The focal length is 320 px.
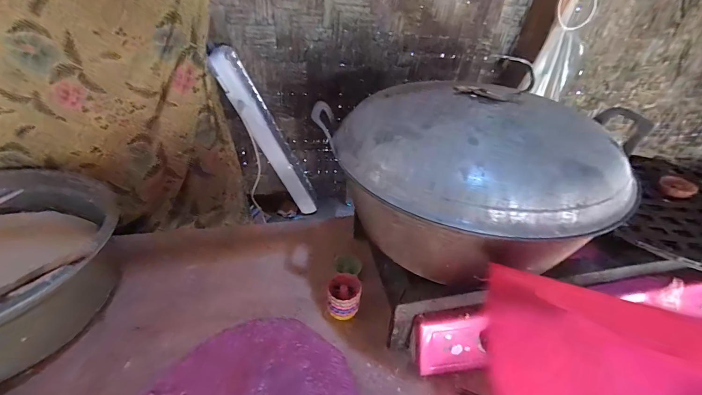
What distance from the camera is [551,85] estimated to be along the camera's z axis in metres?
0.81

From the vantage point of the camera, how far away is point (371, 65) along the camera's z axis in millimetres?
837

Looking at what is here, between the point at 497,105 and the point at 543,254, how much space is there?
0.23 m

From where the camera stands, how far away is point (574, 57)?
31.65 inches

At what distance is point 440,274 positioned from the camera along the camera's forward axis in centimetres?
46.4

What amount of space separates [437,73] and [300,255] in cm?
62.5

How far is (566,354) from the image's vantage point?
1.213ft

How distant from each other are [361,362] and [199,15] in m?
0.72

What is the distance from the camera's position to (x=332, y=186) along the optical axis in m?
1.03

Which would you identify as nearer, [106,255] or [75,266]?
[75,266]

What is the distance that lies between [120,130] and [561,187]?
0.81 m

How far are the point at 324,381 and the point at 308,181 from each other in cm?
60.2

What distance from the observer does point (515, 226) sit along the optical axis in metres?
0.36

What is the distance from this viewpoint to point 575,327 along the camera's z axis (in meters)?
0.39

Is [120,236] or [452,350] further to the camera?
[120,236]

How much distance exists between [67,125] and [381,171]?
0.68 m

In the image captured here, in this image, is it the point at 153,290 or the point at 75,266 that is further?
the point at 153,290

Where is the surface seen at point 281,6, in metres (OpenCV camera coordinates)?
(-0.159, -0.433, 0.716)

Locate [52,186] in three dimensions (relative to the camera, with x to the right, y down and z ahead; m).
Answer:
(-0.661, -0.024, 0.700)

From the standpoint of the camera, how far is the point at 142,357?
53.8 cm

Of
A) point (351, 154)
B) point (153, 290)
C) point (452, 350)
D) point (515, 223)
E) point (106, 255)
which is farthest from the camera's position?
point (106, 255)

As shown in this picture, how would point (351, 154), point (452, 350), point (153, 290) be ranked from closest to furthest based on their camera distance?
1. point (351, 154)
2. point (452, 350)
3. point (153, 290)

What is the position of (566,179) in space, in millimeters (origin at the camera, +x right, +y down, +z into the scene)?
(250, -21, 365)
